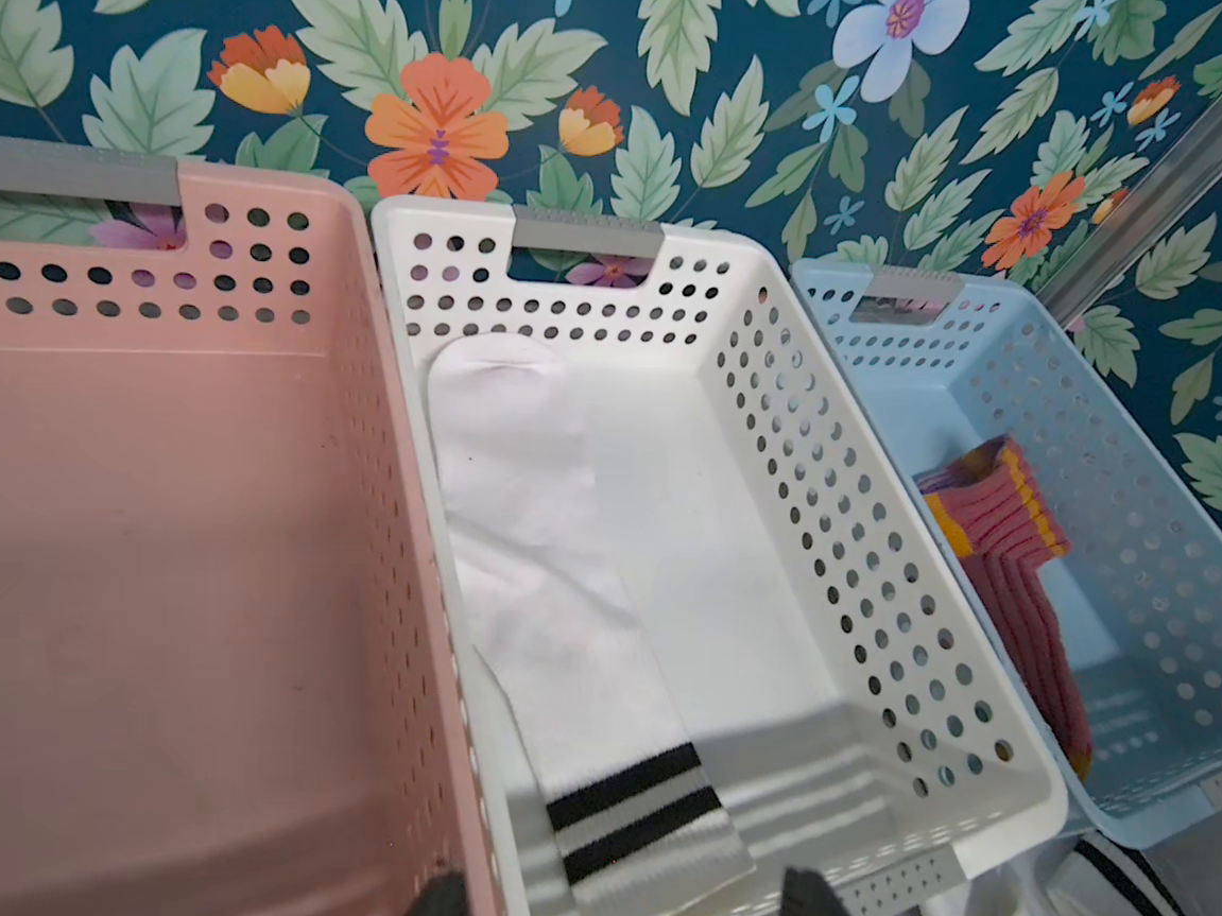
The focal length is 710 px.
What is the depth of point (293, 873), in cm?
23.0
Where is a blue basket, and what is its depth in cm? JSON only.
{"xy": [1212, 696], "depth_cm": 40.0}
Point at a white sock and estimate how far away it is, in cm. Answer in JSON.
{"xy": [639, 821], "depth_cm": 27.7}
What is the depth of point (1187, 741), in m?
0.403
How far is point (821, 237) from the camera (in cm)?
52.0
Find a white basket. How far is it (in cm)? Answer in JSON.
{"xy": [830, 661], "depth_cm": 35.4}
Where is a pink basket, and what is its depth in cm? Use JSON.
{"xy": [66, 798], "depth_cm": 21.9}
